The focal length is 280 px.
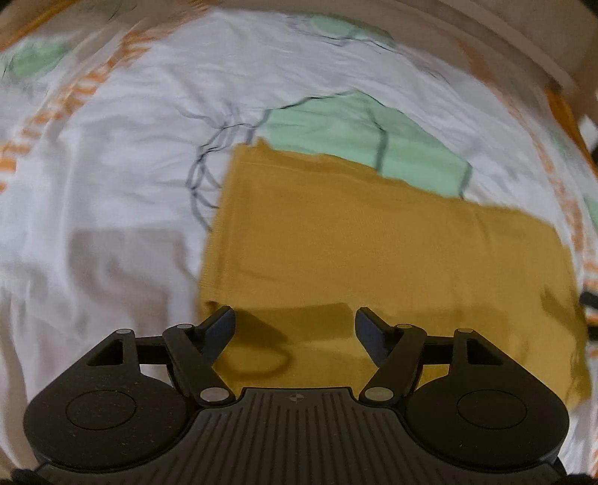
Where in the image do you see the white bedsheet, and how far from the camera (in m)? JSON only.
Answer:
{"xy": [112, 187], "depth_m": 0.185}

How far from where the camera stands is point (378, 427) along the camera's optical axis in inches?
1.96

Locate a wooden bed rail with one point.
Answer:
[523,45]

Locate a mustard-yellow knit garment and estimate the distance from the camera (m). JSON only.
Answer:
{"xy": [392, 254], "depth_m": 0.198}

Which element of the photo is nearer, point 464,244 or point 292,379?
point 292,379

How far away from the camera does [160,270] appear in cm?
16.1

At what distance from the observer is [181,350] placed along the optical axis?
0.08 m

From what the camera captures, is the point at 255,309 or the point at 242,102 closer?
the point at 255,309

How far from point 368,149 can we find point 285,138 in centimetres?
8.2

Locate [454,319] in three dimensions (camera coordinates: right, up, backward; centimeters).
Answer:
(11.5, -5.1, -17.4)

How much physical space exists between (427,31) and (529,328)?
2.791ft

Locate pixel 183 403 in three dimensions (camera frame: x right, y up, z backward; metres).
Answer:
(-0.027, -0.037, -0.056)

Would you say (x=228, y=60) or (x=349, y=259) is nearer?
(x=349, y=259)

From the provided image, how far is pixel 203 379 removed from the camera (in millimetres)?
67

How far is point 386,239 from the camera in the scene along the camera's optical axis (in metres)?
0.20

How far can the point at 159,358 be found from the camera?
0.09 metres

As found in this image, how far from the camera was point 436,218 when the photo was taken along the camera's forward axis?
0.23 m

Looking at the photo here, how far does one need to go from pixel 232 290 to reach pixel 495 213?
26.9cm

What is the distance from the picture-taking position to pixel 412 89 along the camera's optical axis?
35.8 cm

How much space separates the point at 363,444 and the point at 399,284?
152 mm
